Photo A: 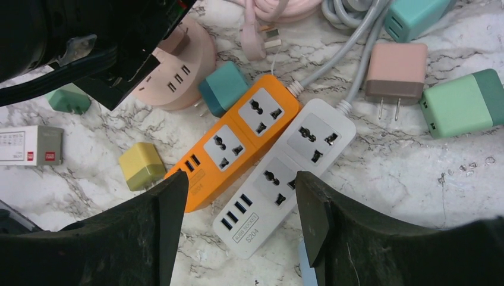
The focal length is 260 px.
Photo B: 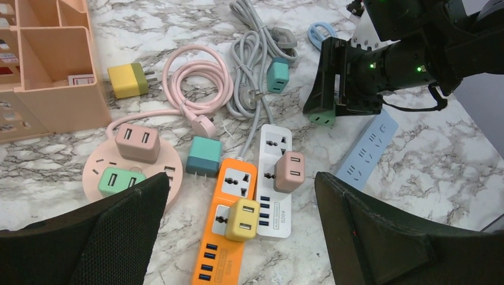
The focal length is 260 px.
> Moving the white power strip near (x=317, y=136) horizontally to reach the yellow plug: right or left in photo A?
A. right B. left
B. left
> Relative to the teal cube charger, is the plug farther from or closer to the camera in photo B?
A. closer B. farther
A. closer
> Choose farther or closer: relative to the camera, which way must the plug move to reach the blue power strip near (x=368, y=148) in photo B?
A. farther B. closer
A. farther
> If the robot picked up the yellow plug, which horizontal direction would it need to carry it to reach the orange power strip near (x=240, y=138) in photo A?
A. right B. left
A. right
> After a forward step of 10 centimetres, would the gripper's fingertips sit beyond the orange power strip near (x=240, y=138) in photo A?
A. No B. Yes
B. Yes
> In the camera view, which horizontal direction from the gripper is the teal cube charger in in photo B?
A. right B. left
A. right
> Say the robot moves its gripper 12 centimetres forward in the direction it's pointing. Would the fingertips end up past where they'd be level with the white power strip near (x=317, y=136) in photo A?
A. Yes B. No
A. Yes
